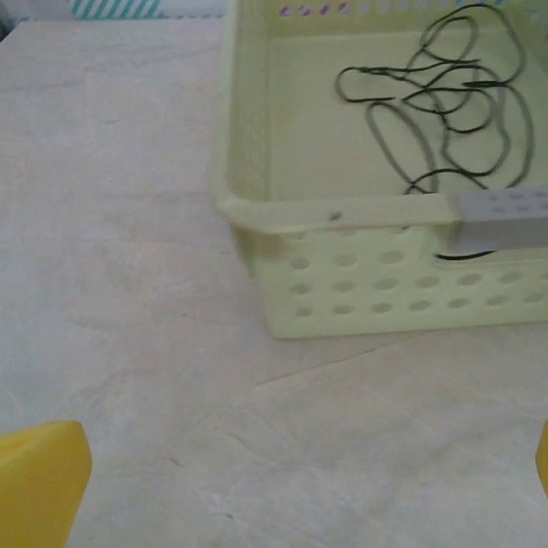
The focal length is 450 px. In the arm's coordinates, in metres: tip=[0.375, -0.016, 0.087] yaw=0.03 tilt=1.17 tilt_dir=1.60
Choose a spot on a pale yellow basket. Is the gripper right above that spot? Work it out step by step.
Pale yellow basket: at (338, 216)
Where the gripper would land: (313, 522)
Error right in the image ≈ 0.008 m
Error up in the image ≈ 0.053 m
Image right, in the arm's axes = (cos(yaw), sin(yaw)) = (cos(0.03), sin(0.03)) = (1.000, 0.030)
Image up, in the arm's axes = (-sin(yaw), cos(yaw)) = (-0.030, 1.000)
Move = error right × image right + error up × image up = 0.008 × (1.000, 0.030) + 0.053 × (-0.030, 1.000) = (0.006, 0.053) m
Goal = tip + move = (0.375, -0.016) + (0.006, 0.053) = (0.381, 0.037) m
Length of the move = √(0.006² + 0.053²) = 0.053 m
Lined up (within 0.02 m)? 0.053 ≥ 0.02, so no
